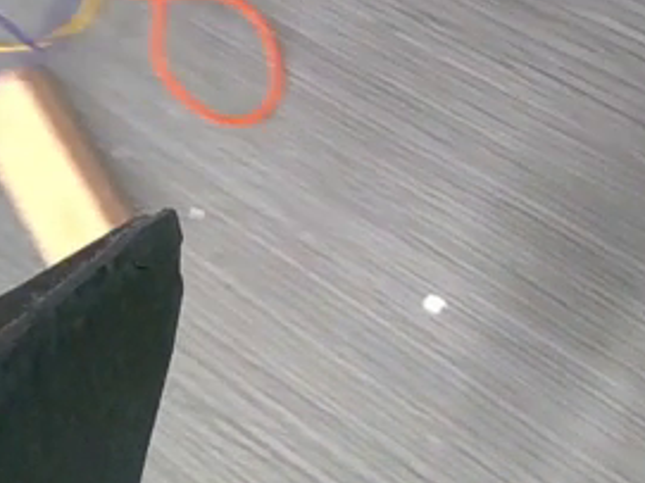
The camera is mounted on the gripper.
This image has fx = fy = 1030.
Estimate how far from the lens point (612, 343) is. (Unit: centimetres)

26.8 cm

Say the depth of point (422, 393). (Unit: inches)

11.4 in

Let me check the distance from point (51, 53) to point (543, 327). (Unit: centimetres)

18.6 cm

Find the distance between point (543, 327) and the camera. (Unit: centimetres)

27.6 cm

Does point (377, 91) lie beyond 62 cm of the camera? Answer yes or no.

no

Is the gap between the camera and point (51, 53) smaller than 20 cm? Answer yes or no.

no

